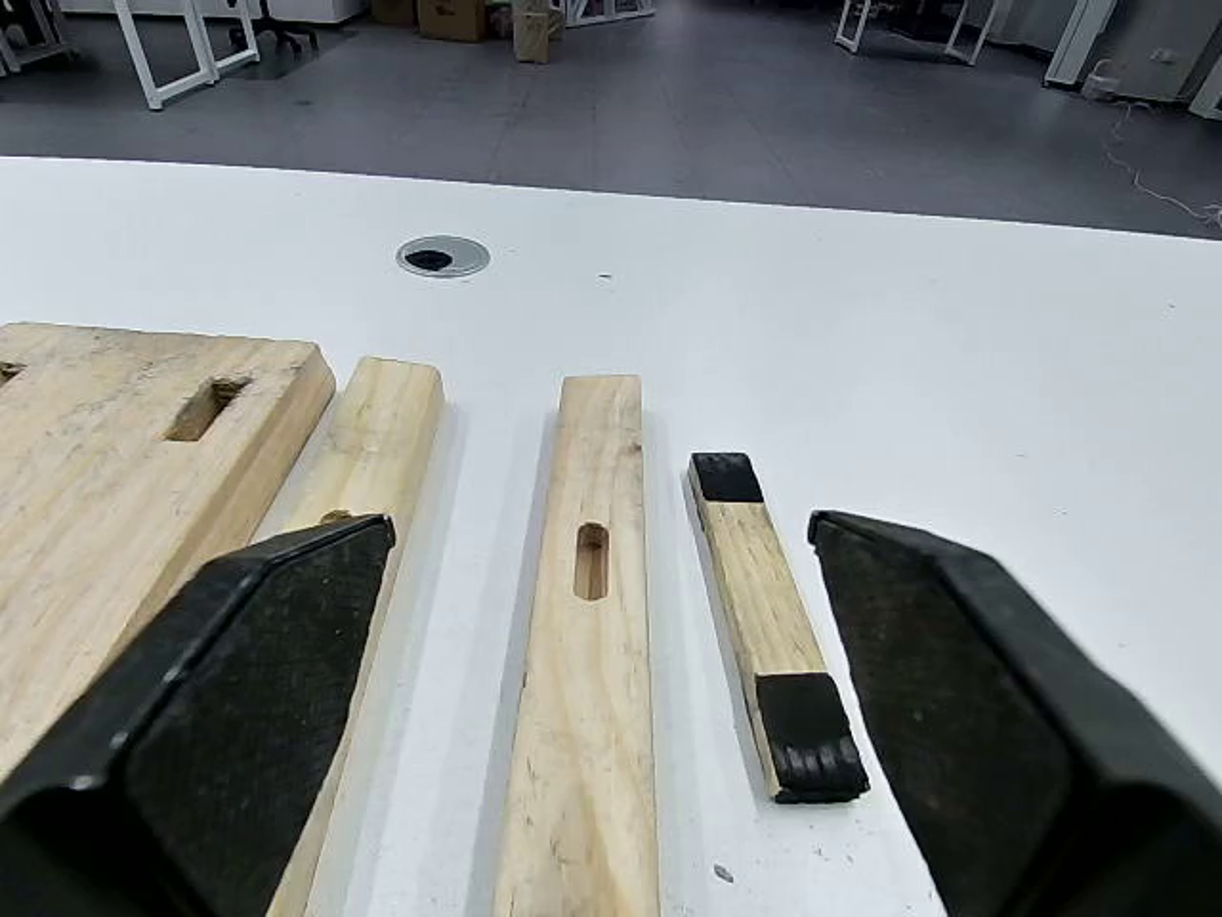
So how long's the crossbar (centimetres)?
13.4 centimetres
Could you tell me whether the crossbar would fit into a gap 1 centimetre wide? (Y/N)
N
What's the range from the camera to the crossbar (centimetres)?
19.6 centimetres
